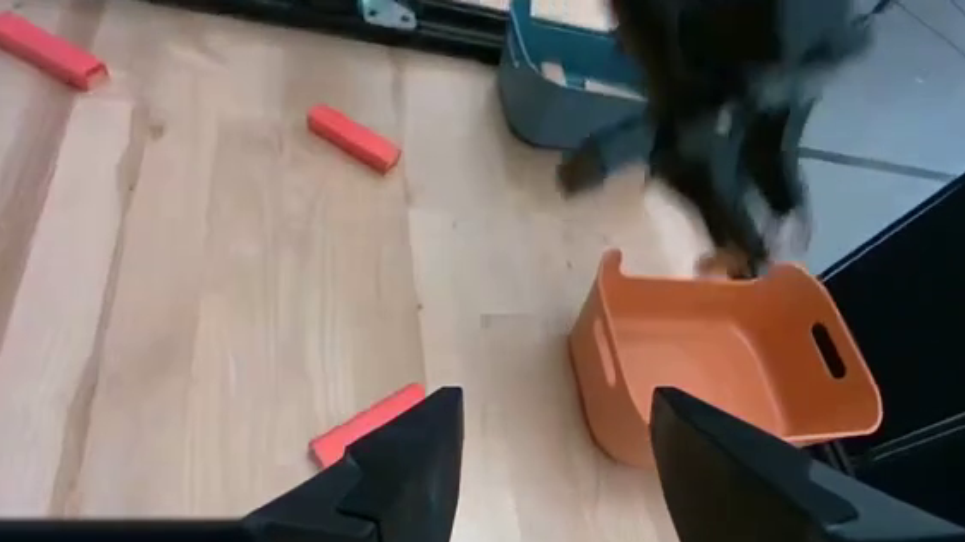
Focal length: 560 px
To turn away from the orange bin at (x=744, y=342), should the wrist camera pan left or right?
[1] right [2] left
=> 2
Suppose a toy car drives from the orange bin at (x=744, y=342) straight to the photo's left side. Does it have to cross the middle of the photo?
[1] no [2] yes
=> 2
